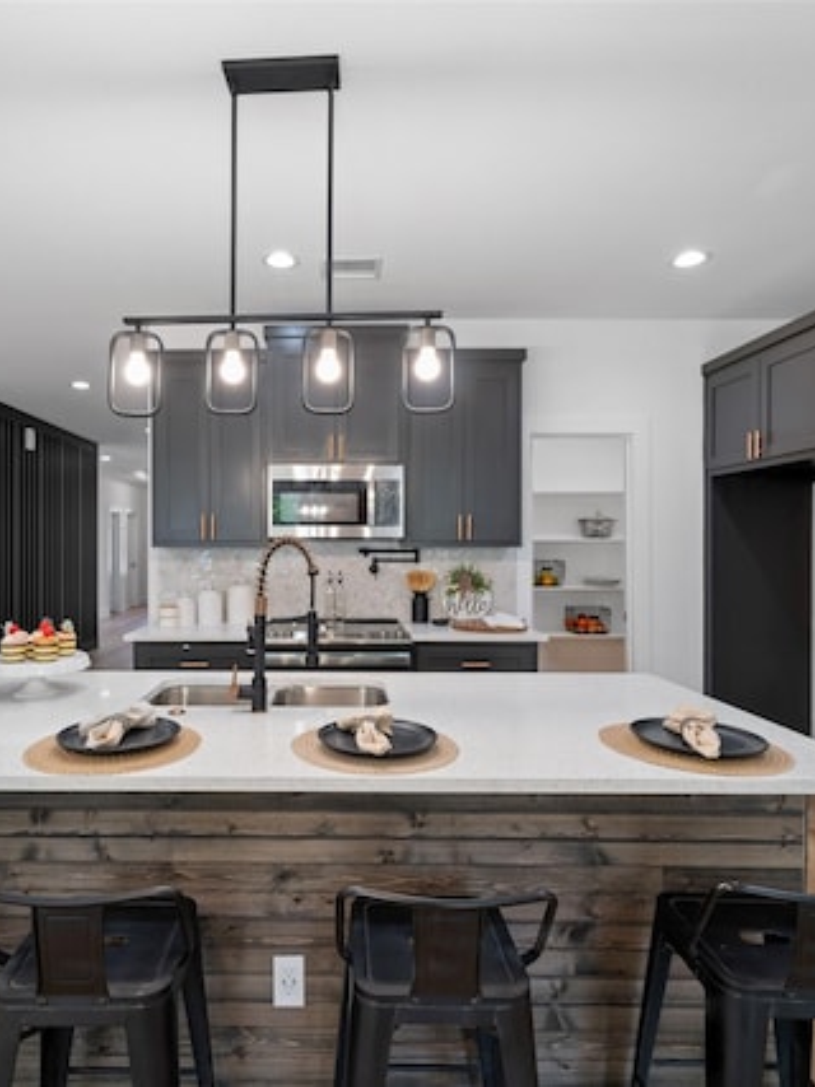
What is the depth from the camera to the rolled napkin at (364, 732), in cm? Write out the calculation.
Edge pixels: (335, 723), (392, 723)
True size across the line of sight ≈ 13.0 cm
Size in pixels = 392 - 335 = 57 px
Focal length ≈ 710 px
Distance = focal length * true size / size in pixels = 710 * 13.0 / 57 = 161.9 cm
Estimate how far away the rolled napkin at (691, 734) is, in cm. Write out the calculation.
Edge pixels: (670, 713), (720, 758)
True size across the line of sight ≈ 15.0 cm
Size in pixels = sqrt((720 - 670)^2 + (758 - 713)^2) = 67 px
Distance = focal length * true size / size in pixels = 710 * 15.0 / 67 = 159.0 cm
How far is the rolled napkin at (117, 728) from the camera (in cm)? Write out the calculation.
Edge pixels: (84, 741), (158, 714)
True size across the line of sight ≈ 17.9 cm
Size in pixels = sqrt((158 - 84)^2 + (741 - 714)^2) = 79 px
Distance = focal length * true size / size in pixels = 710 * 17.9 / 79 = 160.9 cm
